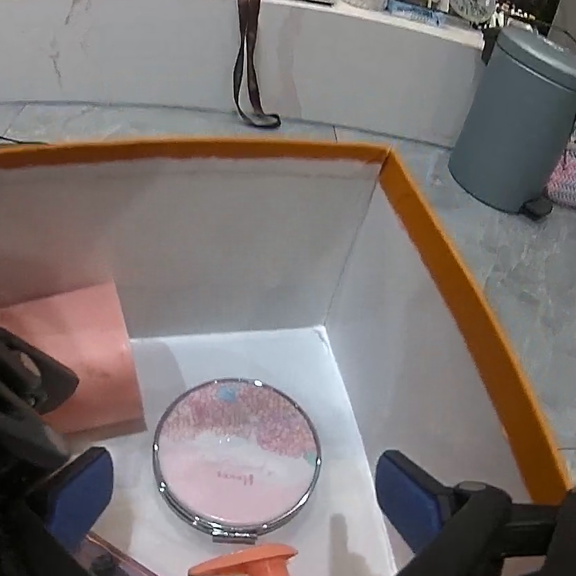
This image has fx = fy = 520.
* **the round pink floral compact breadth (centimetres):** 6.9
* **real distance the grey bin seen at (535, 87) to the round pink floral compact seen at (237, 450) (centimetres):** 102.2
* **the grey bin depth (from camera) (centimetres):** 84.0
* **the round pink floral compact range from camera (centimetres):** 21.1
